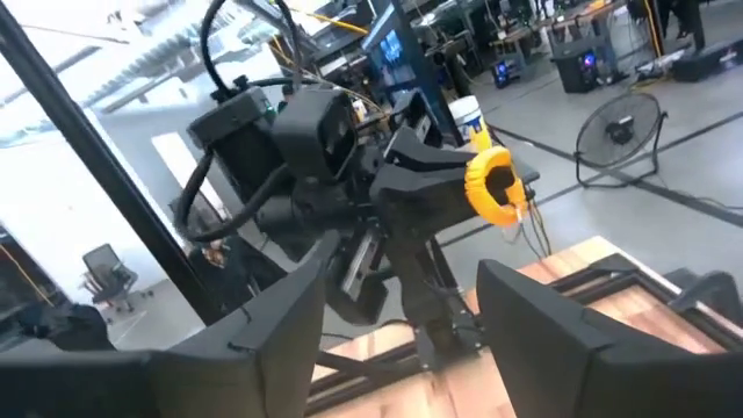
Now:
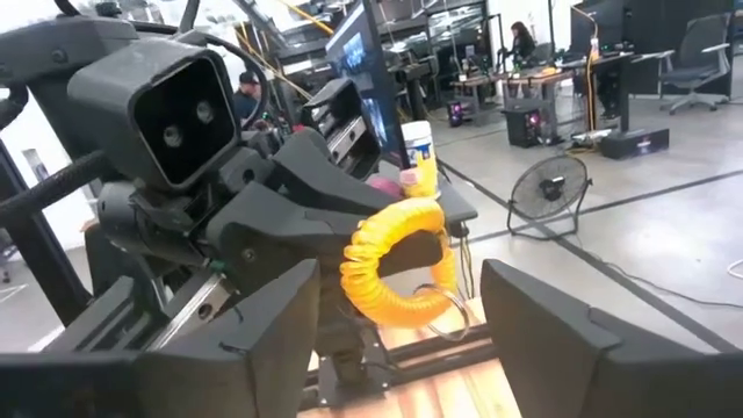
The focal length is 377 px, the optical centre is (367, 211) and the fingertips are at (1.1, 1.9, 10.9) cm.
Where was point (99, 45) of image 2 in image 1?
[254, 108]
